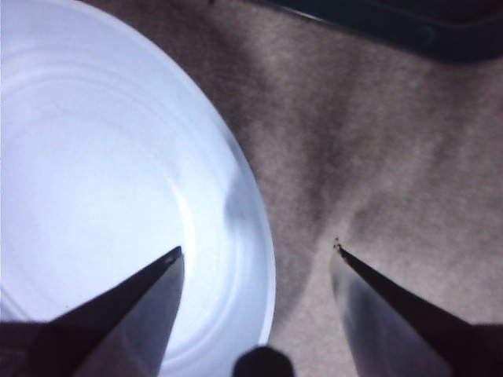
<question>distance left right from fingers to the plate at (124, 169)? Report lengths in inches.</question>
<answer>Something like 2.3 in to the left.</answer>
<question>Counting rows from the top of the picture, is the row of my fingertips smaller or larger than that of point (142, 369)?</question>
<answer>The row number is smaller for the fingertips.</answer>
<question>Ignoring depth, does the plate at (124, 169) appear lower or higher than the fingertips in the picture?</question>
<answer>The plate at (124, 169) is higher in the picture.</answer>
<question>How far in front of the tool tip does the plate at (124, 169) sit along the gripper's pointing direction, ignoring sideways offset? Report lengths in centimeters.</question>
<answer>Roughly 3.5 cm.</answer>
